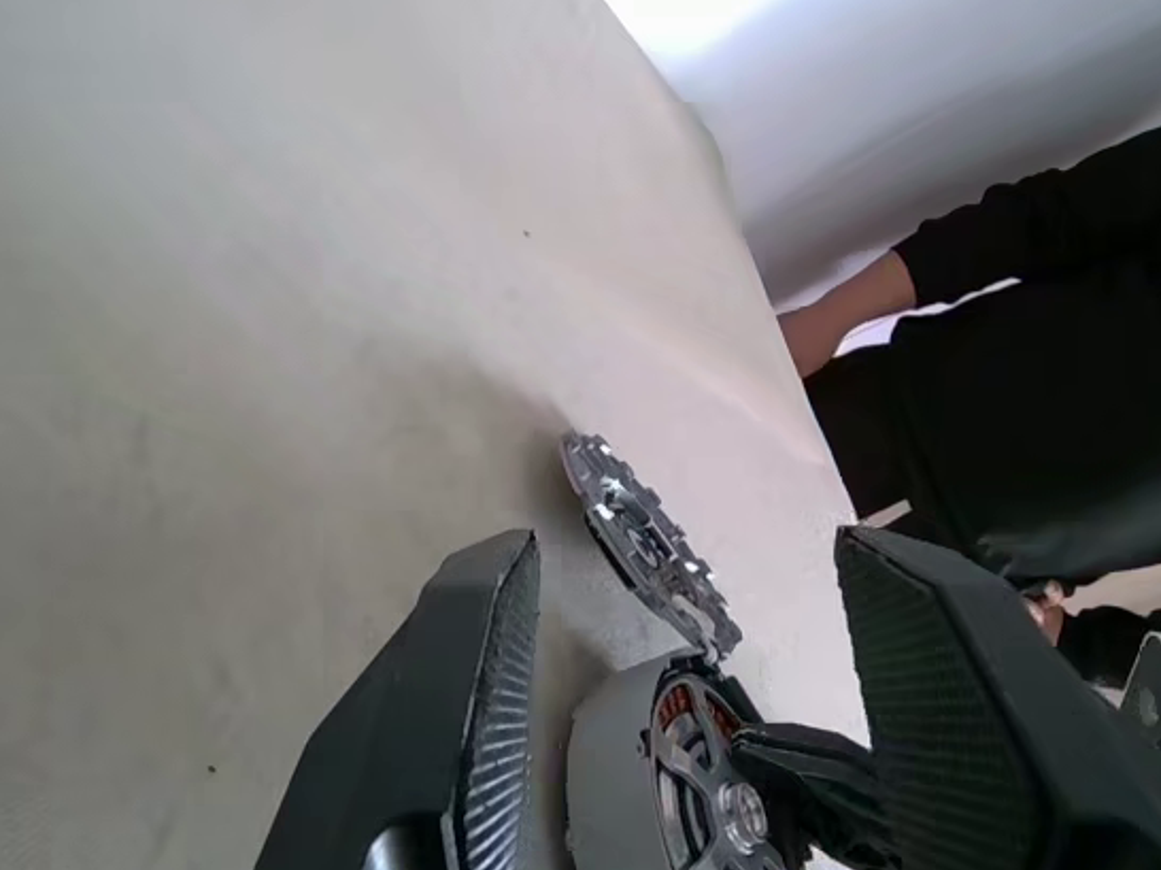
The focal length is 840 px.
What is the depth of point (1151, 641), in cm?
22.6
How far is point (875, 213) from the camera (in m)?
0.913
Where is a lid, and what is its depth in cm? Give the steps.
Location: (645, 545)
Opposite edges: (565, 435), (725, 655)
Size in pixels = √((725 − 565)² + (655 − 435)²) = 272 px
Actual size ≈ 8.5 cm
Distance = focal length × actual size ÷ size in pixels = 840 × 8.5 ÷ 272 = 26.2 cm
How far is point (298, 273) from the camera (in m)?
0.200
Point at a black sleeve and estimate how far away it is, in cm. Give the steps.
Location: (1051, 222)
Opposite edges: (1081, 162), (1114, 254)
Size in pixels = √((1114 − 1081)² + (254 − 162)²) = 98 px
Actual size ≈ 9.9 cm
Distance = focal length × actual size ÷ size in pixels = 840 × 9.9 ÷ 98 = 84.9 cm
